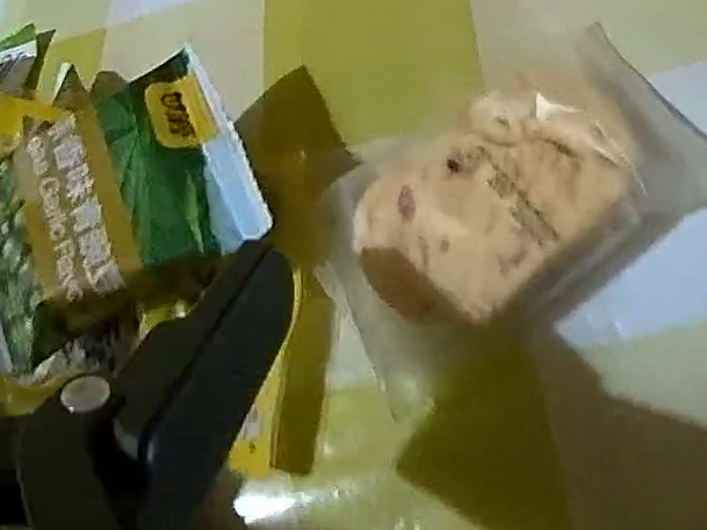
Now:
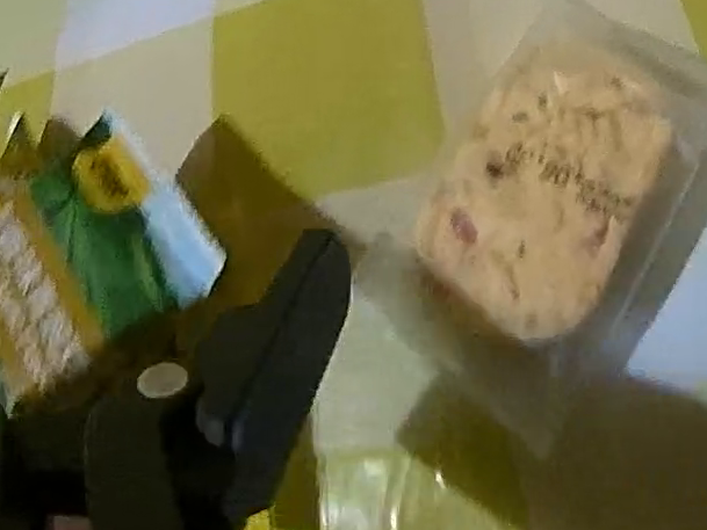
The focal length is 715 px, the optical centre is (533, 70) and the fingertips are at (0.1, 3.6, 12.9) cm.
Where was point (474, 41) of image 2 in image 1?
[512, 7]
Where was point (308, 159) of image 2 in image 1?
[356, 109]
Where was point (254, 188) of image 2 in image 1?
[310, 136]
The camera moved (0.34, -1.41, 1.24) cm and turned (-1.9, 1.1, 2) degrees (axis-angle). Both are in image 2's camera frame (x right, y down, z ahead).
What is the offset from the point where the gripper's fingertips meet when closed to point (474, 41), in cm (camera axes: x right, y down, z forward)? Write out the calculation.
Match in image 1: (512, 7)
Lens distortion: small
Corrected for the turn = (512, 7) rotated by (1.9, -1.1, -2) degrees = (496, -16)
Parallax in y = -16 − 41 = -57 px
Pixels from centre = -16 − 70 = -86 px
Depth = (focal length × move down − pixels from centre × move ahead) / parallax = (715 × (-1.41) − (-86) × 1.24) / (-57) = (-1008.15 − (-106.64)) / (-57) = -901.51 / (-57) = 15.8 cm
Right of the camera = (x − centre x) × depth / focal length = (474 − 533) × 15.8 / 715 = -1.3 cm
Down from the camera = (y − centre y) × depth / focal length = (41 − 70) × 15.8 / 715 = -0.6 cm
Offset = (right, down, depth) − fingertips = (-1.3, -0.6, 15.8) − (0.1, 3.6, 12.9) = (-1.4, -4.2, 2.9) cm
Is that point where the fingertips would close? no
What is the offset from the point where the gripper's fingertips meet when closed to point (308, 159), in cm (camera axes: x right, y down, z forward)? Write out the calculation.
Match in image 1: (356, 109)
Lens distortion: small
Corrected for the turn = (356, 109) rotated by (1.9, -1.1, -2) degrees = (343, 92)
Parallax in y = 92 − 159 = -67 px
Pixels from centre = 92 − 70 = 22 px
Depth = (focal length × move down − pixels from centre × move ahead) / parallax = (715 × (-1.41) − 22 × 1.24) / (-67) = (-1008.15 − 27.28) / (-67) = -1035.43 / (-67) = 15.5 cm
Right of the camera ≈ -5.1 cm
Down from the camera ≈ 2.0 cm
Offset = (right, down, depth) − fingertips = (-5.1, 2.0, 15.5) − (0.1, 3.6, 12.9) = (-5.2, -1.6, 2.6) cm
Is that point where the fingertips would close? no
